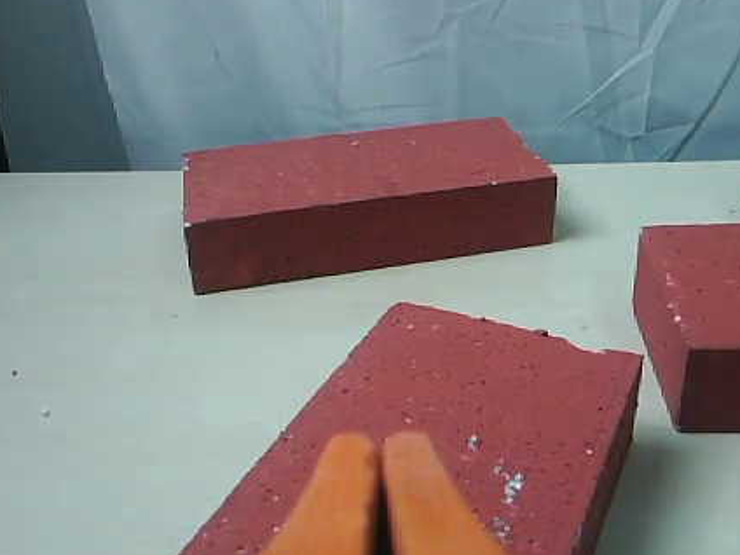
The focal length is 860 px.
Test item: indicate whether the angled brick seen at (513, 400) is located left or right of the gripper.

right

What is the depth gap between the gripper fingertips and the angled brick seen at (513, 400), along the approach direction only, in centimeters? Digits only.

21.3

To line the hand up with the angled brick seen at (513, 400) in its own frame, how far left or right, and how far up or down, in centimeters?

right 5.8 and down 10.2

